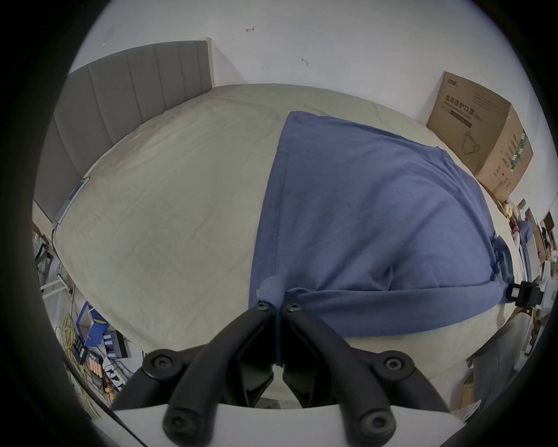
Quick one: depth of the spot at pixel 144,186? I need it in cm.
I'd estimate 19.3 cm.
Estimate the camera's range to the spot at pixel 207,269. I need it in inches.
Roughly 5.2 in from the viewpoint.
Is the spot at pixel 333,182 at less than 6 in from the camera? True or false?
false
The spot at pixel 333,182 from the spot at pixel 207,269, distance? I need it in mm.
Looks like 177 mm.
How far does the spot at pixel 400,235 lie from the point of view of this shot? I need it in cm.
It's 15.1 cm away.
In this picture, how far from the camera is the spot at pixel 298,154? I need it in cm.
Roughly 23.7 cm from the viewpoint.
